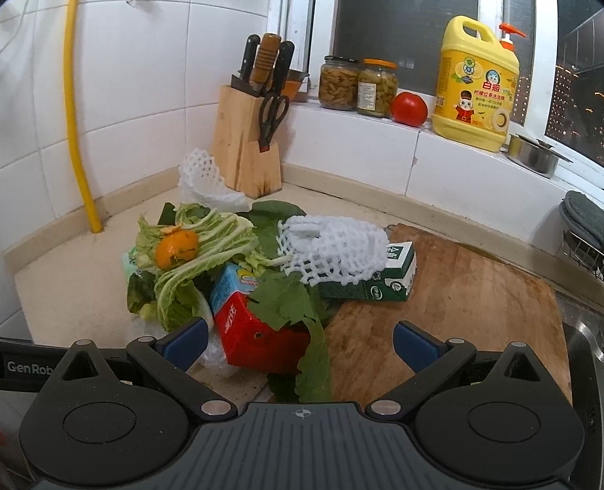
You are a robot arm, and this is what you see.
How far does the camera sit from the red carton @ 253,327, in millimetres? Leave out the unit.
176
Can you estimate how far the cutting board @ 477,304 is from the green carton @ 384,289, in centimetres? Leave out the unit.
14.1
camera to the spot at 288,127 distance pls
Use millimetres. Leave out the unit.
590
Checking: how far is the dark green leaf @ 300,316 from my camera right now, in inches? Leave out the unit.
7.4
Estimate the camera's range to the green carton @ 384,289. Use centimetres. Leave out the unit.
26.2
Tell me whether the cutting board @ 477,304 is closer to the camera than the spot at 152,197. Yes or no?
yes
